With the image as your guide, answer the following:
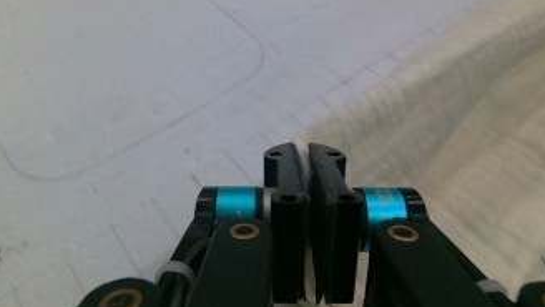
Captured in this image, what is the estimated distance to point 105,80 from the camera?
192 millimetres

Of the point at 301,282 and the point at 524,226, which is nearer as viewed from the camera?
the point at 301,282

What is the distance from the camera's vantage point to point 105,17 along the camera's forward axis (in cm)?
22.3

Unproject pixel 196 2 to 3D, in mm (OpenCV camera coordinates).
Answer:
(-50, -100, 236)

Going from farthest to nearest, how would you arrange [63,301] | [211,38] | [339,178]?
1. [211,38]
2. [63,301]
3. [339,178]

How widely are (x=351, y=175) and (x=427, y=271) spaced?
9.7cm

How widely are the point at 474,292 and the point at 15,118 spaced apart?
20.2 centimetres

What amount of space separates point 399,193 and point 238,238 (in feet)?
0.130

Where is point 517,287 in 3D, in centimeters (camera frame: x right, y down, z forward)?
(8.2, 4.5, 12.1)

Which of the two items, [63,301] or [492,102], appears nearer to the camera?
[63,301]

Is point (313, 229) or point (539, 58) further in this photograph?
point (539, 58)

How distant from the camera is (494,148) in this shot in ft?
0.572

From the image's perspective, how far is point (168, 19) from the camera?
22.4 cm

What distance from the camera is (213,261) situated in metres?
0.061

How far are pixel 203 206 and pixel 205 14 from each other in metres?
0.179

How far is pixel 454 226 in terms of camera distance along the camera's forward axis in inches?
5.56

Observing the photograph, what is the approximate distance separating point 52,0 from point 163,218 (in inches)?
7.11

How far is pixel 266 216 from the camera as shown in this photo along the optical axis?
0.276 ft

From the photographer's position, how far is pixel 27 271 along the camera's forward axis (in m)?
0.133

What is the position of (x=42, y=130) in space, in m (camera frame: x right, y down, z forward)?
(-0.112, -0.011, 0.171)

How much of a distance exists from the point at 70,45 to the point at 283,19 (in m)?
0.129

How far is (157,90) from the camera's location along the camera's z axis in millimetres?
189

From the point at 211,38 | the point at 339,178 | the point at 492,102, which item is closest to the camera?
the point at 339,178
